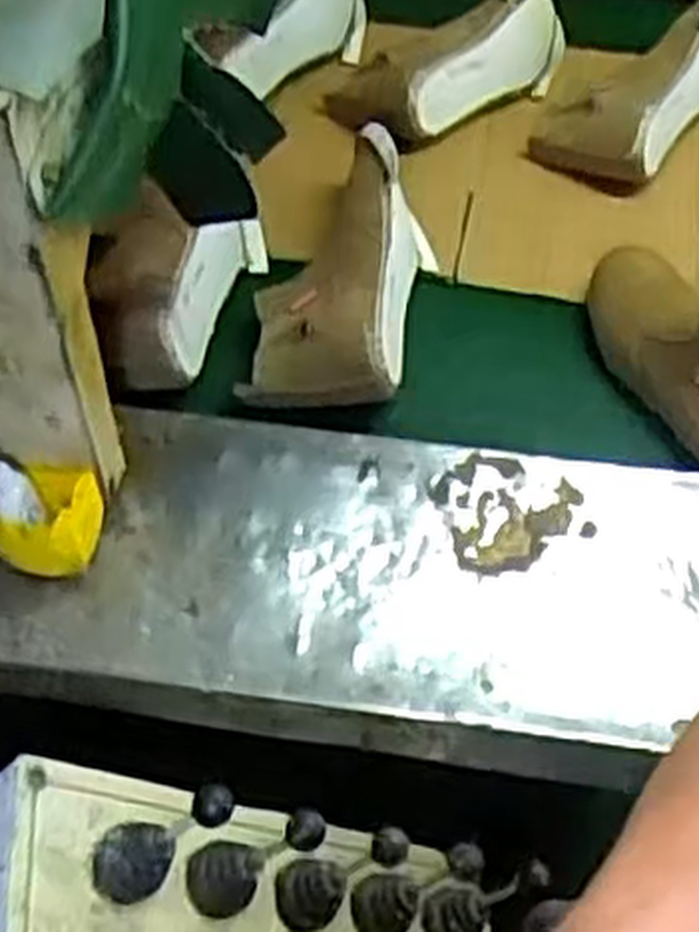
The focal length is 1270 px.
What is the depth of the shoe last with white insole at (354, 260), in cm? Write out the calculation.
Endpoints: (376, 122), (282, 408)
Physical size: about 25.9 cm
Size in pixels = sqrt((376 - 282)^2 + (408 - 122)^2) = 301 px
Depth = focal length * physical size / size in pixels = 1270 * 25.9 / 301 = 109.3 cm
